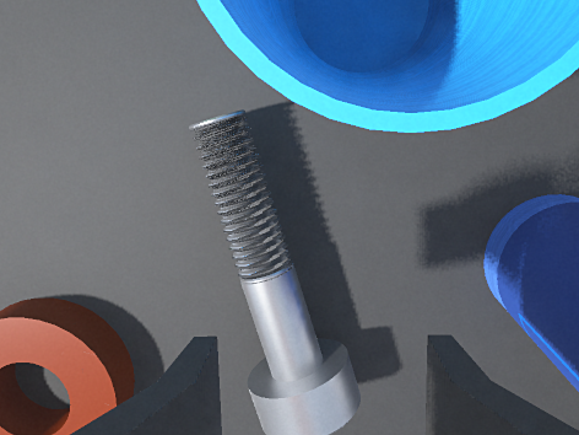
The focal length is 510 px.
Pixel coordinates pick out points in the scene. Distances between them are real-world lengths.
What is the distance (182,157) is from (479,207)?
0.112 m

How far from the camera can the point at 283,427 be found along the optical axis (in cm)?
17.2

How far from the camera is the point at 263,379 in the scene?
185mm

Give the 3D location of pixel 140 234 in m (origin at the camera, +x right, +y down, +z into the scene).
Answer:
(-0.057, 0.006, 0.198)

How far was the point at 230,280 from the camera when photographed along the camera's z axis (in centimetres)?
20.1

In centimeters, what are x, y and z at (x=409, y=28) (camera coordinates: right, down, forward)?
(4.1, -6.4, 17.2)

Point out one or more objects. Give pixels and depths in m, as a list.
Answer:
- cup (416, 3): 0.170 m
- bolt (298, 369): 0.176 m

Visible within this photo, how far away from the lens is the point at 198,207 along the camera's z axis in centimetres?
19.5

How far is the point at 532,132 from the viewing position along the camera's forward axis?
0.181 m

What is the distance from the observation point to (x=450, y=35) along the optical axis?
0.139 metres

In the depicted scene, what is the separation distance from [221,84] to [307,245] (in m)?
0.067

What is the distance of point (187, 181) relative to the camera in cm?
19.3

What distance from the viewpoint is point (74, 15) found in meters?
0.181
